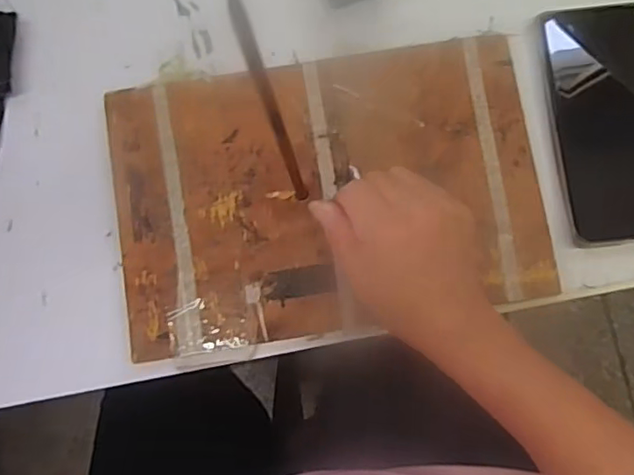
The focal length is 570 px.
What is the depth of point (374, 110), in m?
0.366
